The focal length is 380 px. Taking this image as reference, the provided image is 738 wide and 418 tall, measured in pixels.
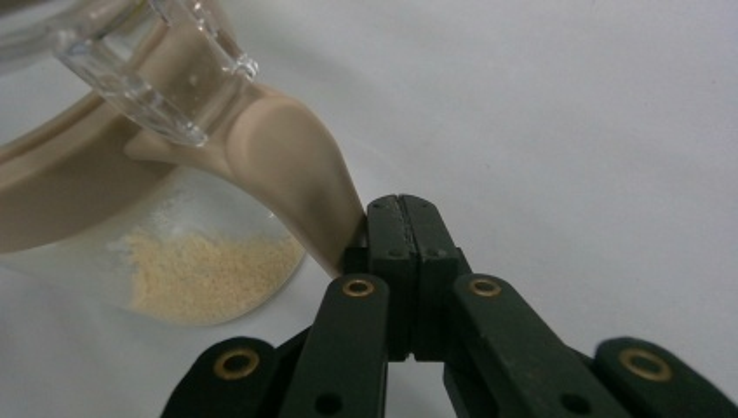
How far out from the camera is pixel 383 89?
0.179 m

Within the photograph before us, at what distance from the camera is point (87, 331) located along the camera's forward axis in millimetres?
142

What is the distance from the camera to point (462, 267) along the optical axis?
77 millimetres

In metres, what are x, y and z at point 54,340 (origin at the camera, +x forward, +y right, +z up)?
(0.142, -0.119, -0.050)

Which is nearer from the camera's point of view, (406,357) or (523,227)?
(406,357)

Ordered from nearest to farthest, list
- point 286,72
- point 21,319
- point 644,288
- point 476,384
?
point 476,384 < point 644,288 < point 21,319 < point 286,72

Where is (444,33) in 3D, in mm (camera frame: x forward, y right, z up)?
(192, 39, 89)

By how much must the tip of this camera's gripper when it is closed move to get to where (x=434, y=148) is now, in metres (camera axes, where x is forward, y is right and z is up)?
(0.047, 0.019, 0.032)

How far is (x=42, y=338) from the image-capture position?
0.471 ft

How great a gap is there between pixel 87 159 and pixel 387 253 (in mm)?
53

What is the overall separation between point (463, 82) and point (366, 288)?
0.136 m

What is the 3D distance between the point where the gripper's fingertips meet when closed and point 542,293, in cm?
5.5

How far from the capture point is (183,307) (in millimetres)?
139

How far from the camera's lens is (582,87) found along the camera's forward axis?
0.538ft

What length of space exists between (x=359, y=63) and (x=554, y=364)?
17.1 centimetres

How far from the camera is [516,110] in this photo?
163 millimetres

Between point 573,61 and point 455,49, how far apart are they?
0.177 feet

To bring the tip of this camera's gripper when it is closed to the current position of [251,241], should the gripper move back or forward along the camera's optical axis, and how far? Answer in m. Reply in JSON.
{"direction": "forward", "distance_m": 0.036}

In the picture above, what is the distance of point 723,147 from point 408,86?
0.125 meters

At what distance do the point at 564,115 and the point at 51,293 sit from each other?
8.79 inches

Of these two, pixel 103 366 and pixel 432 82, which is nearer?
pixel 103 366

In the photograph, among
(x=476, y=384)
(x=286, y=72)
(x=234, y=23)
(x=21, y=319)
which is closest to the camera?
(x=476, y=384)

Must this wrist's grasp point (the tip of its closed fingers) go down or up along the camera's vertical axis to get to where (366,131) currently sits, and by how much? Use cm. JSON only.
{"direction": "up", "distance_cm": 4.1}

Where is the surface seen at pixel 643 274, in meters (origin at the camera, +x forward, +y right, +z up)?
(0.124, 0.091, -0.022)

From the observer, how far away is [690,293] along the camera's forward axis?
0.119 meters

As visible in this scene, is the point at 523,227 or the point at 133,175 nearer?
the point at 133,175

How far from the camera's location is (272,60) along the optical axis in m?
0.201
